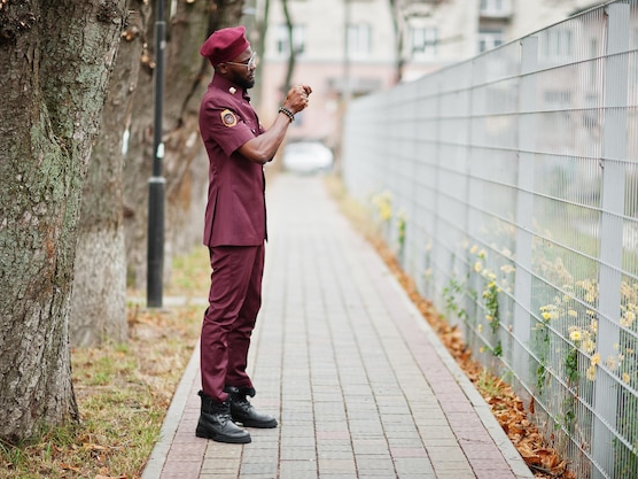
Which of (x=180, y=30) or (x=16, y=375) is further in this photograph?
(x=180, y=30)

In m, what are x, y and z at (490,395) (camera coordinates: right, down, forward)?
(1.09, 0.99, 7.33)

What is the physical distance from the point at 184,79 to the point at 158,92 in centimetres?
156

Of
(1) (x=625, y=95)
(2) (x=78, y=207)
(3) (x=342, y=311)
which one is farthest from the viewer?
(3) (x=342, y=311)

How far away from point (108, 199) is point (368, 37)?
55407 mm

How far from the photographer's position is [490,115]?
8385 millimetres

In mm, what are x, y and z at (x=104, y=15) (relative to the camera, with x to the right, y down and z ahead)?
(-1088, -1138, 5880)

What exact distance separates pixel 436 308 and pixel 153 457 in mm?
5762

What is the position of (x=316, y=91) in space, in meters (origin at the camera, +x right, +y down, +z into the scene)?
(-0.16, -8.14, 63.53)

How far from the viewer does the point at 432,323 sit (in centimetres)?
1055

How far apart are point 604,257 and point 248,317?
2009 mm

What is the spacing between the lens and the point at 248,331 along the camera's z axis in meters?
6.29

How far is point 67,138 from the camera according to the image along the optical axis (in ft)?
19.1

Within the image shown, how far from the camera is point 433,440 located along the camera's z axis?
20.2ft

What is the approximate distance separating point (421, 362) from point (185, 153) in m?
4.96

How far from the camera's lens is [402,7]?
29052 millimetres

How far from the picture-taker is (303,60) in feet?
207

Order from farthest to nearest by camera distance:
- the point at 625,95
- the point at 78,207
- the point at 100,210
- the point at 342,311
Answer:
the point at 342,311 → the point at 100,210 → the point at 78,207 → the point at 625,95

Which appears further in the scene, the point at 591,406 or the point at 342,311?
the point at 342,311

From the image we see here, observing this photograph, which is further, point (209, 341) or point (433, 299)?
point (433, 299)

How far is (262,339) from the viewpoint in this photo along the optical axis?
940 cm

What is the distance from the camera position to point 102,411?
6.72 meters

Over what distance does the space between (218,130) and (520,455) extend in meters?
2.24
